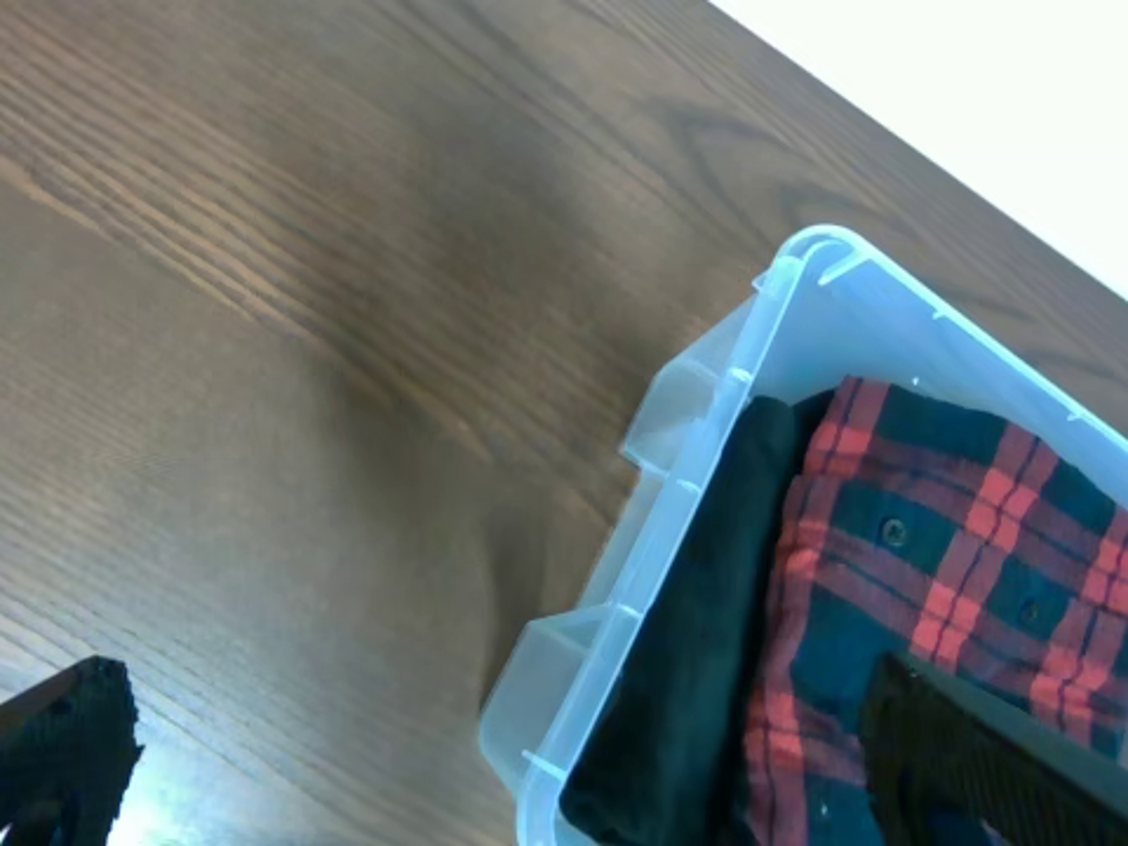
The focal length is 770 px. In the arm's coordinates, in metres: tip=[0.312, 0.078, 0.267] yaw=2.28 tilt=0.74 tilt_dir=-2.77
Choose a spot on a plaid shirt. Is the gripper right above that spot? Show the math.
Plaid shirt: pixel (962, 555)
Spot straight below the gripper: (297, 629)
Offset right in the image ≈ 0.265 m
Offset up in the image ≈ 0.034 m
Image right, in the arm's axes = (cos(yaw), sin(yaw)) = (cos(2.28), sin(2.28)) = (-0.651, 0.759)
Image up, in the arm's axes = (-sin(yaw), cos(yaw)) = (-0.759, -0.651)
Move = offset right · image right + offset up · image up = 0.265 · (-0.651, 0.759) + 0.034 · (-0.759, -0.651) = (-0.198, 0.179) m
Target = tip + move = (0.312, 0.078) + (-0.198, 0.179) = (0.114, 0.257) m
Distance to move = √((-0.198)² + 0.179²) = 0.267 m
Lined up (within 0.02 m)? 0.267 ≥ 0.02, so no
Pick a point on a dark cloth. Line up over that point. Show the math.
Dark cloth: pixel (645, 786)
Spot straight below the gripper: (297, 629)
Offset right in the image ≈ 0.139 m
Offset up in the image ≈ -0.061 m
Image right, in the arm's axes = (cos(yaw), sin(yaw)) = (cos(2.28), sin(2.28)) = (-0.651, 0.759)
Image up, in the arm's axes = (-sin(yaw), cos(yaw)) = (-0.759, -0.651)
Move = offset right · image right + offset up · image up = 0.139 · (-0.651, 0.759) + (-0.061) · (-0.759, -0.651) = (-0.044, 0.145) m
Target = tip + move = (0.312, 0.078) + (-0.044, 0.145) = (0.268, 0.223) m
Distance to move = √((-0.044)² + 0.145²) = 0.152 m
Lined up before moving (within 0.02 m)? 0.152 ≥ 0.02, so no
